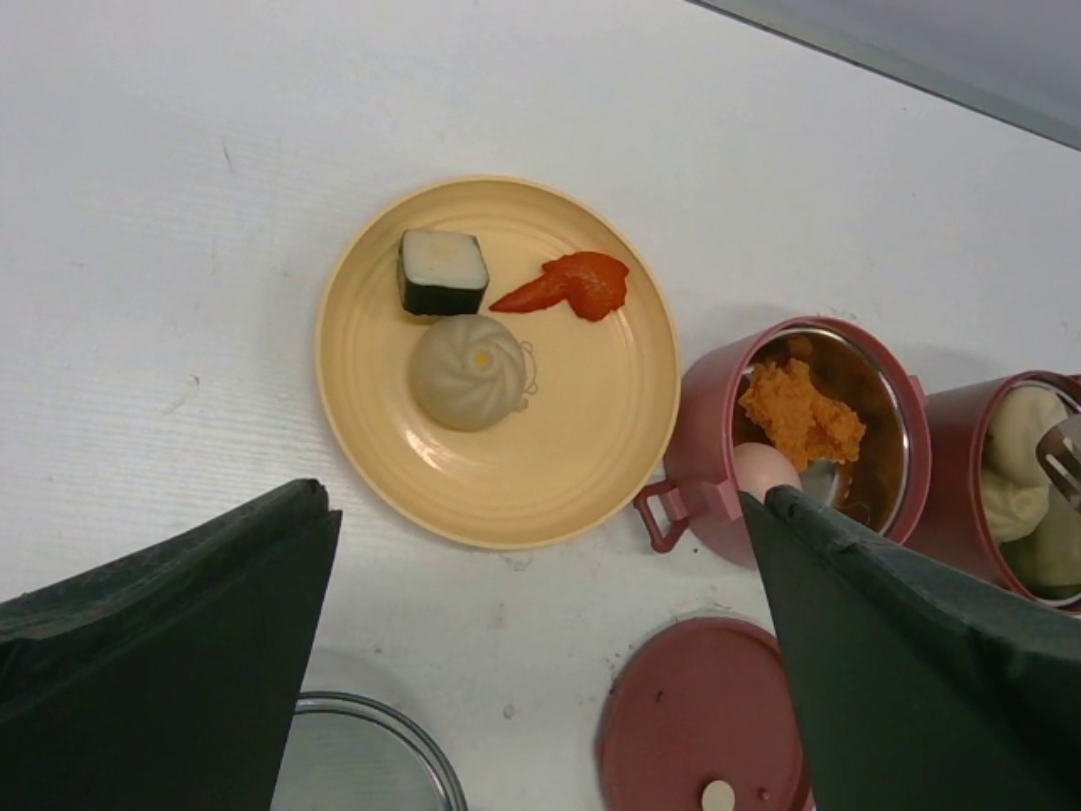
distance the maroon container at <953, 539> and the yellow plate at <516, 485>
Report lengths in cm. Just the number. Answer: 25.4
Before I do anything, I need to know how wide the dumpling at <470, 370> is. Report lengths in cm. Just the number. Answer: 5.8
Quick check: width of the yellow plate at <516, 485> (cm)? Just the number. Answer: 19.7
Tell me which of the dumpling at <470, 370> and the maroon container at <953, 539> is more distant from the lens. Answer: maroon container
